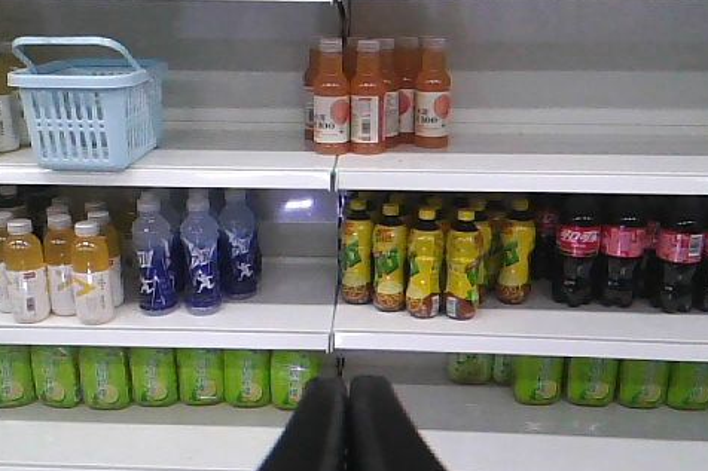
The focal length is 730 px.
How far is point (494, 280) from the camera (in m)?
1.444
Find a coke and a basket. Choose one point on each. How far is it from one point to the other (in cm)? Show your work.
Coke: at (629, 256), depth ≈ 136.0 cm
Basket: at (88, 106), depth ≈ 114.5 cm
Offset in the image plane ≈ 95.3 cm
Depth offset = 136.0 - 114.5 = 21.5 cm
Straight-line distance = √(offset in the image plane² + depth offset²) = √(95.3² + 21.5²) = 97.7 cm
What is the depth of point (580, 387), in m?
1.508
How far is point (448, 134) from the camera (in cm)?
147.6
